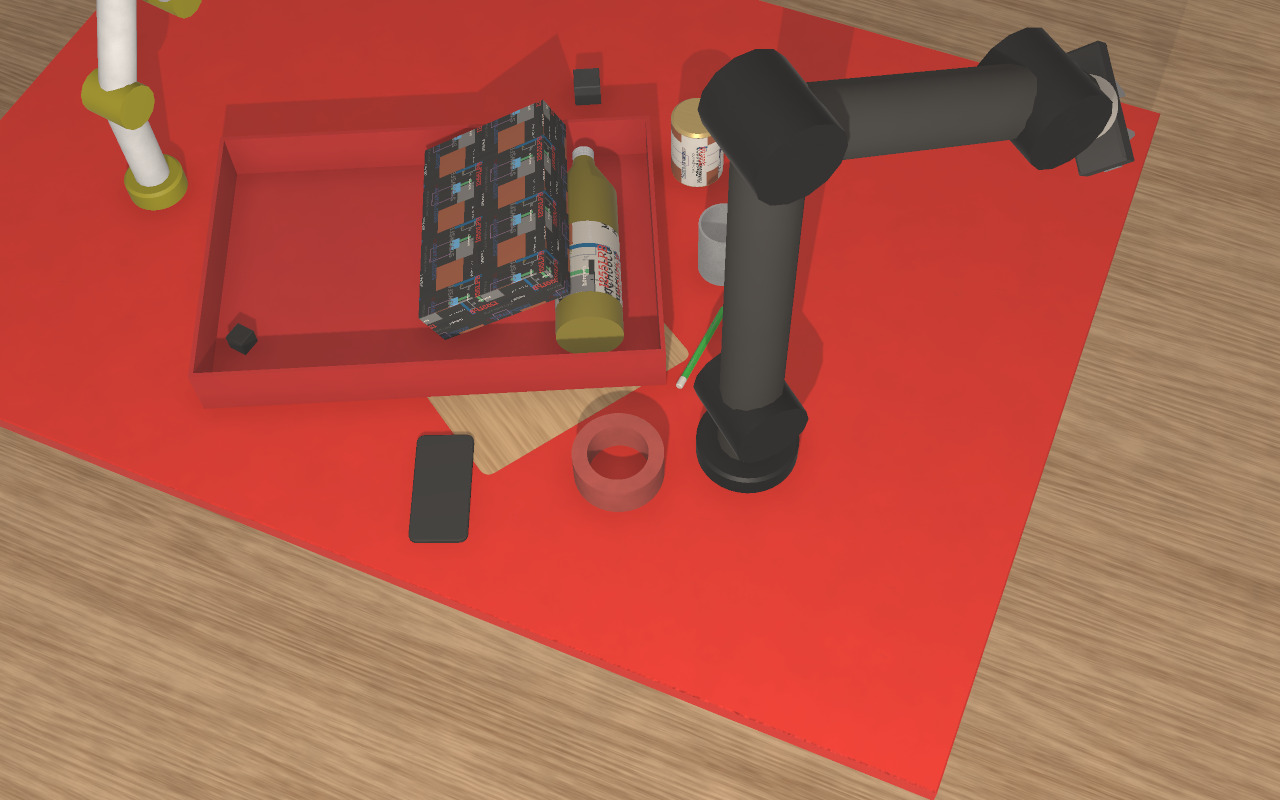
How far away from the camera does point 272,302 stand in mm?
2004

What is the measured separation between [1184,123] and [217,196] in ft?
6.331

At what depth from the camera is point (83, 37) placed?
2283 millimetres

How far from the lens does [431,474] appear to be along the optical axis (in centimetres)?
185.0

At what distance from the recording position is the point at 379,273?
2.026m

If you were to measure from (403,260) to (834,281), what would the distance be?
0.590 meters

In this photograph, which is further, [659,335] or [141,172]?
[141,172]

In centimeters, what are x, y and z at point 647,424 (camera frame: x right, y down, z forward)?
(0.9, 3.0, 183.7)

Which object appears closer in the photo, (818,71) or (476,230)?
(476,230)

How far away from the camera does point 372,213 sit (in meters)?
2.082

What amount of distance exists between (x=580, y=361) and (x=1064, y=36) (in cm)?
170.9

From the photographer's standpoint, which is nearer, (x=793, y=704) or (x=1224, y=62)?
(x=793, y=704)

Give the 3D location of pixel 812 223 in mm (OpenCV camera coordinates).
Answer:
(240, -245, 2060)

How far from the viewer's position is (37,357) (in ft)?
6.456

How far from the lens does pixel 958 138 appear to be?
143.4 centimetres

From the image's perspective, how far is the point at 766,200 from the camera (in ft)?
4.451

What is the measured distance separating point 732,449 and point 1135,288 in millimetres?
1298

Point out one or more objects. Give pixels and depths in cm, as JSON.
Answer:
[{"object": "cube", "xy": [241, 339], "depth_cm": 194.1}]
